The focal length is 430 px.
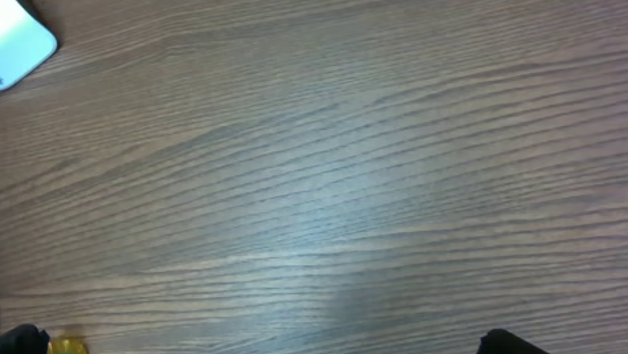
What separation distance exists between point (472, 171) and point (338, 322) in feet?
0.556

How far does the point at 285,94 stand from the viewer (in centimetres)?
39.8

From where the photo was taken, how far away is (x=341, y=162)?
0.383 meters

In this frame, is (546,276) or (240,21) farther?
(240,21)

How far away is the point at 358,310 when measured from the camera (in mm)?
362

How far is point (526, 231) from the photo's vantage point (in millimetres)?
363

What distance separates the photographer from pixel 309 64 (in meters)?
0.400

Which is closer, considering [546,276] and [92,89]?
[546,276]

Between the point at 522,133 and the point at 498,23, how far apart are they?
0.100 meters

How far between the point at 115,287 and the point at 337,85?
10.84 inches

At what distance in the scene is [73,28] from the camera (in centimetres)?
42.6

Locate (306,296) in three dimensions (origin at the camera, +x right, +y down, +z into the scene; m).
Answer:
(-0.007, 0.103, 0.367)

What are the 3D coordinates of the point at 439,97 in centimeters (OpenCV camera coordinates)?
(10.7, -6.9, 38.7)

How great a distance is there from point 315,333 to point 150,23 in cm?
33.6

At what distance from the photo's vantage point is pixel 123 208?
391 mm

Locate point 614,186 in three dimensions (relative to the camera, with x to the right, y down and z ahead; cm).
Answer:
(23.8, 0.8, 36.4)

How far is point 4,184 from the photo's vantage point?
1.326 feet

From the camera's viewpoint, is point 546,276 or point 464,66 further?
point 464,66

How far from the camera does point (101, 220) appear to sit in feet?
1.283

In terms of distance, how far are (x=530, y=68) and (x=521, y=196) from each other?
111 mm

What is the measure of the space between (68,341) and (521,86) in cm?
45.6
